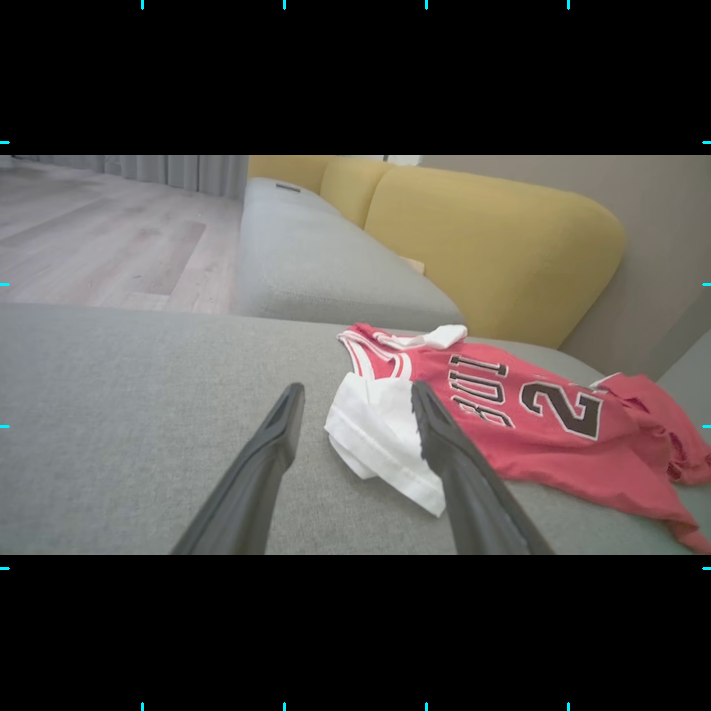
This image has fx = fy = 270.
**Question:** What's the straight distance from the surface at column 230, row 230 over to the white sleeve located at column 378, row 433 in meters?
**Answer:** Straight-line distance, the surface at column 230, row 230 to the white sleeve located at column 378, row 433: 2.236m.

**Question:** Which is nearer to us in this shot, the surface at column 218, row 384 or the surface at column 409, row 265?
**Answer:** Looking at the surface at column 218, row 384 and the surface at column 409, row 265, the camera sits closer to the surface at column 218, row 384.

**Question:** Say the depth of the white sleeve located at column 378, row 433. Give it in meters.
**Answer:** The white sleeve located at column 378, row 433 is at a depth of 0.181m.

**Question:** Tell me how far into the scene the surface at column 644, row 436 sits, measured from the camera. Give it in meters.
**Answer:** The photo places the surface at column 644, row 436 at a depth of 0.284m.

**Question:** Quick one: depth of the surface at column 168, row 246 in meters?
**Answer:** The surface at column 168, row 246 appears at a camera distance of 1.408m.

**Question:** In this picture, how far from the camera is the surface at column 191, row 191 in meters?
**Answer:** From the lens, the surface at column 191, row 191 is about 2.751m away.

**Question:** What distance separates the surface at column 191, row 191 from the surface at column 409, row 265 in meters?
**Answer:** The surface at column 191, row 191 and the surface at column 409, row 265 are 3.012m apart.

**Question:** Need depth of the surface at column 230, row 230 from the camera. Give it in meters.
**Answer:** From the viewpoint of this photo, the surface at column 230, row 230 is 1.935m away.

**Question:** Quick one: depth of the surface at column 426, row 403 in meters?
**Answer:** The surface at column 426, row 403 appears at a camera distance of 0.092m.

